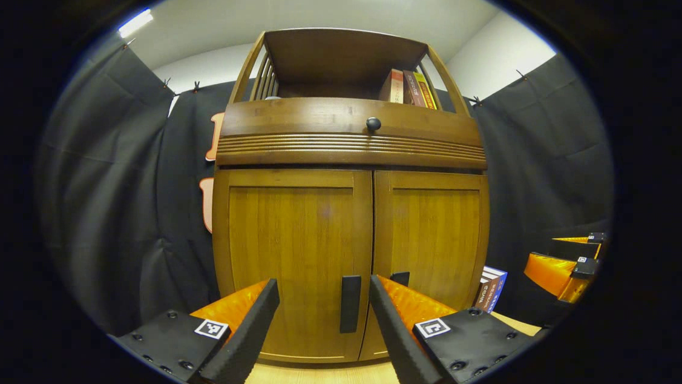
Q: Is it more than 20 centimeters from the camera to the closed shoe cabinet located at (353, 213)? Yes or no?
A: yes
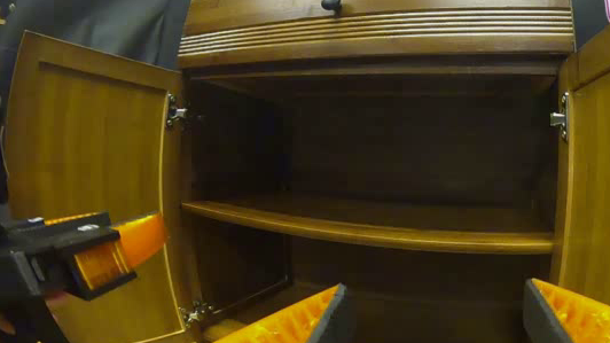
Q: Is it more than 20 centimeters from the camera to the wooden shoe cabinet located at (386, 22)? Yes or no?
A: yes
